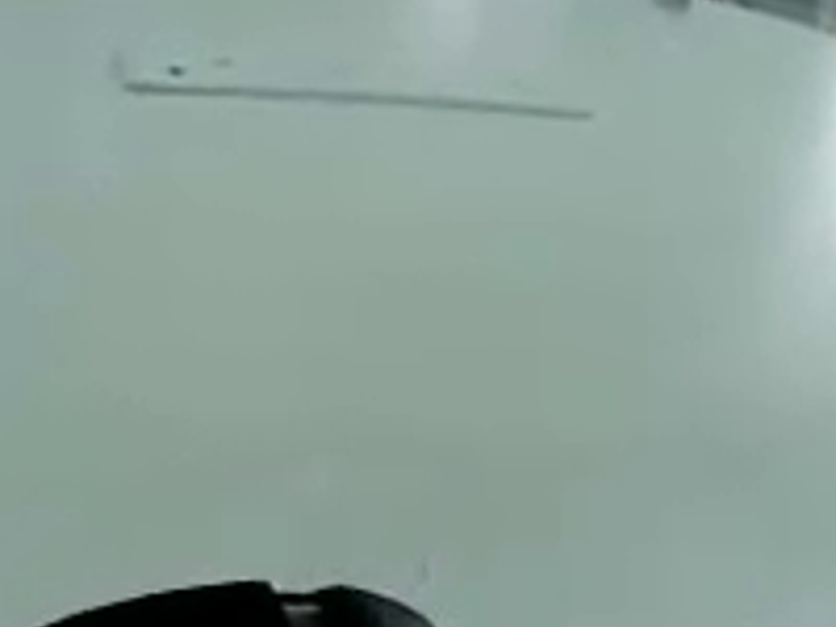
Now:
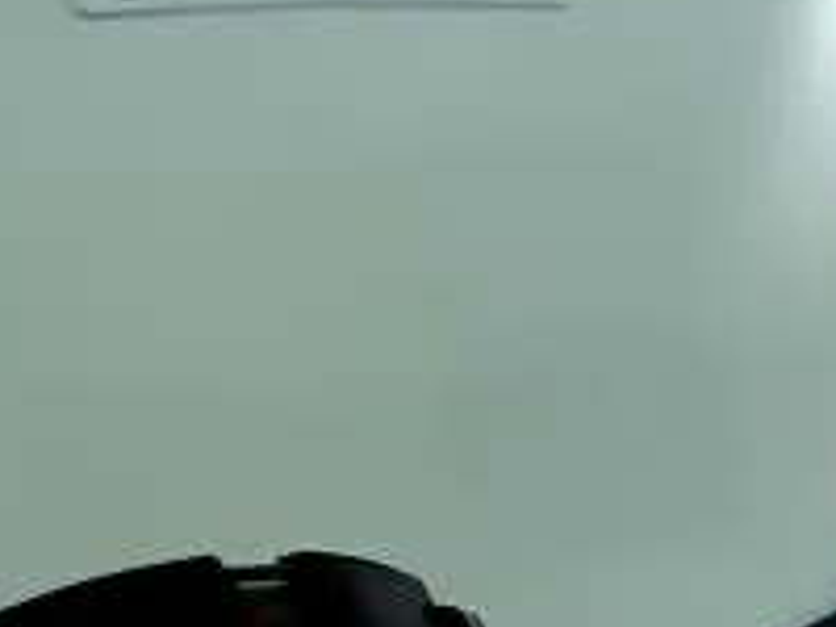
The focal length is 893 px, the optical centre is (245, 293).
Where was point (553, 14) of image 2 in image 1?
[582, 121]
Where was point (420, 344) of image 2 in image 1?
[436, 431]
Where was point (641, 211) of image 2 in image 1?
[654, 319]
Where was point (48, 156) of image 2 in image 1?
[90, 220]
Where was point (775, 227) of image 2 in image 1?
[781, 342]
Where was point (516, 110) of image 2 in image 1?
[541, 214]
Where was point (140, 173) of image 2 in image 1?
[178, 245]
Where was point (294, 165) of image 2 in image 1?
[326, 250]
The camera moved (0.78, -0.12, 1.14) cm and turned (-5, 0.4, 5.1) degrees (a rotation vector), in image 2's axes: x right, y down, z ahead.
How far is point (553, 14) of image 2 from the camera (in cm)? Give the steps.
Match in image 1: (582, 121)
Lens distortion: too large to triangulate
Estimated depth ~ 49.6 cm
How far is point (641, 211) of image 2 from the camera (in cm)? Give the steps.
Match in image 1: (654, 319)
Lens distortion: too large to triangulate
Estimated depth ~ 31.5 cm
